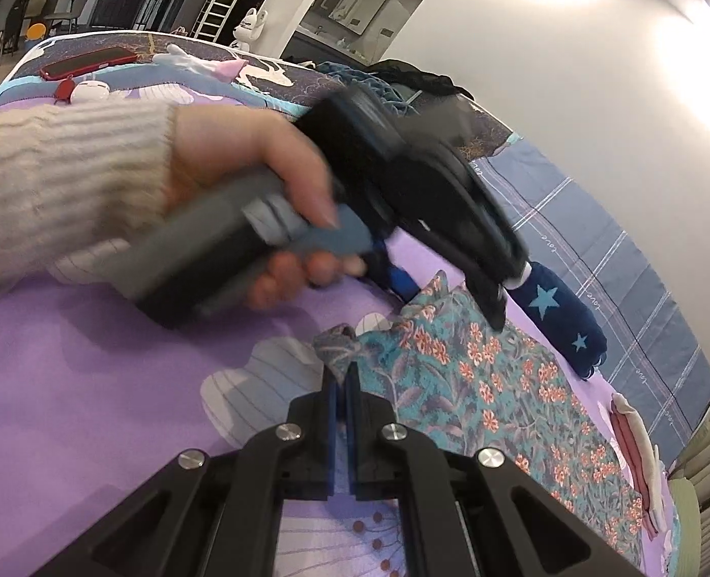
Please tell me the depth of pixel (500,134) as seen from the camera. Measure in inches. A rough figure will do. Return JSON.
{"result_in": 42}
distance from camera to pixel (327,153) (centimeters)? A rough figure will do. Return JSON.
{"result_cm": 13}
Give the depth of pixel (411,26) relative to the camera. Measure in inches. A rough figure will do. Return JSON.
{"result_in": 55}
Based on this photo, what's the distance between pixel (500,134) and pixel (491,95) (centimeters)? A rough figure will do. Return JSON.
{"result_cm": 32}
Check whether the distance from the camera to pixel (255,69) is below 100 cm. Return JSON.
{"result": true}
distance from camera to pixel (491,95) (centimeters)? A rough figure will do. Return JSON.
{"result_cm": 118}
